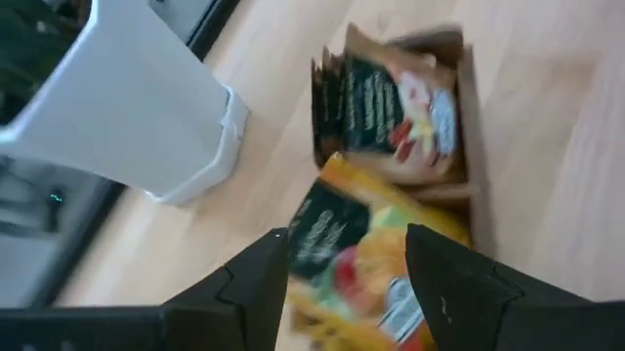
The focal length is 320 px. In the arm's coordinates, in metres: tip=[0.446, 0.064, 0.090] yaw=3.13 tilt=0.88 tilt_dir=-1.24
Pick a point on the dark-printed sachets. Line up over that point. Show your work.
Dark-printed sachets: at (376, 101)
Spot straight below the gripper: (362, 249)
Error right in the picture ≈ 0.014 m
Error up in the picture ≈ 0.065 m
Picture right, in the arm's axes = (cos(yaw), sin(yaw)) = (cos(3.13), sin(3.13)) = (-1.000, 0.012)
Picture up, in the arm's axes = (-sin(yaw), cos(yaw)) = (-0.012, -1.000)
Move = error right · picture right + error up · picture up = 0.014 · (-1.000, 0.012) + 0.065 · (-0.012, -1.000) = (-0.015, -0.065) m
Target = tip + move = (0.446, 0.064) + (-0.015, -0.065) = (0.431, -0.001) m
Distance to move = √((-0.015)² + (-0.065)²) = 0.067 m
Already lined up (within 0.02 m)? 0.067 ≥ 0.02, so no
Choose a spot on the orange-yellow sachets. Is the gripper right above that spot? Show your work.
Orange-yellow sachets: at (366, 268)
Spot straight below the gripper: (362, 249)
Error right in the picture ≈ 0.000 m
Error up in the picture ≈ -0.007 m
Picture right, in the arm's axes = (cos(yaw), sin(yaw)) = (cos(3.13), sin(3.13)) = (-1.000, 0.012)
Picture up, in the arm's axes = (-sin(yaw), cos(yaw)) = (-0.012, -1.000)
Move = error right · picture right + error up · picture up = 0.000 · (-1.000, 0.012) + (-0.007) · (-0.012, -1.000) = (0.000, 0.007) m
Target = tip + move = (0.446, 0.064) + (0.000, 0.007) = (0.446, 0.071) m
Distance to move = √(0.000² + 0.007²) = 0.007 m
Lined up (within 0.02 m)? 0.007 < 0.02, so yes
